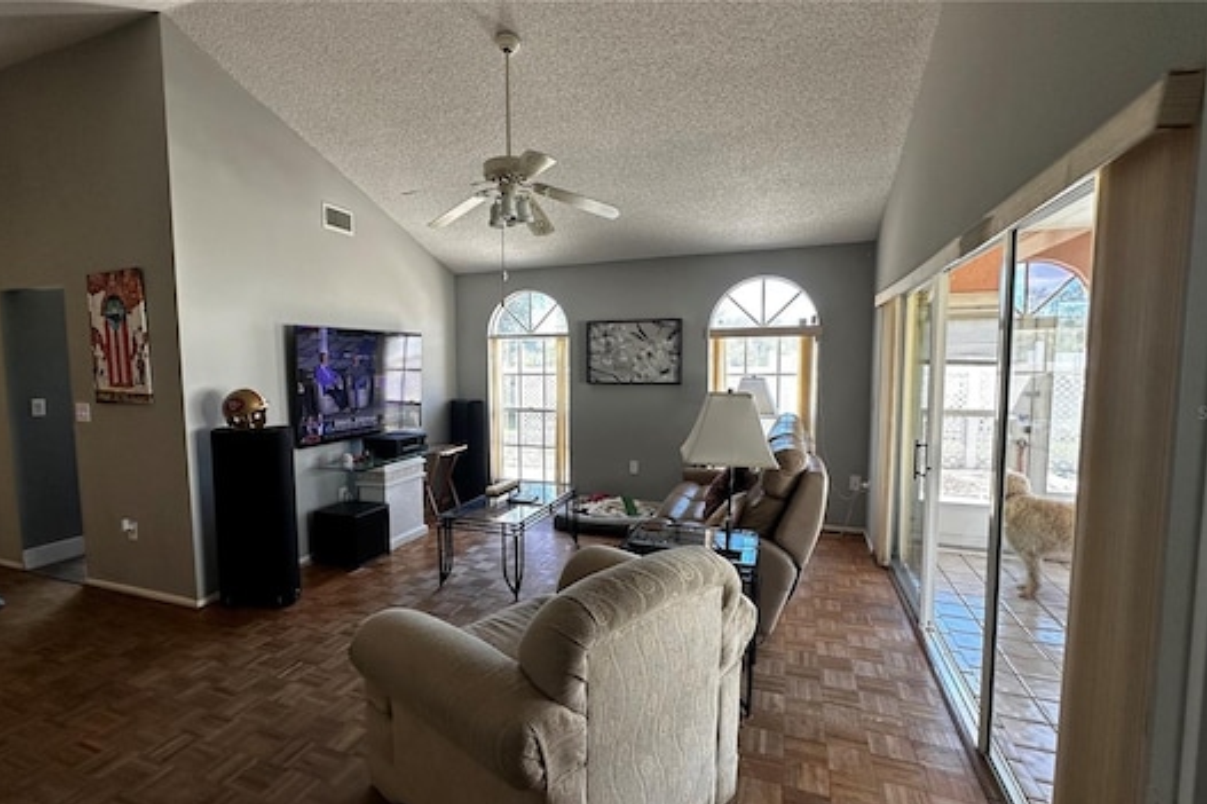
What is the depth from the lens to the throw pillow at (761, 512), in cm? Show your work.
Opposite edges: (737, 511), (783, 511)
Physical size across the line of sight ≈ 22.6 cm
Apparent size = 783 - 737 = 46 px
Focal length ≈ 590 px
Distance = focal length · physical size / apparent size = 590 · 22.6 / 46 = 289.9 cm
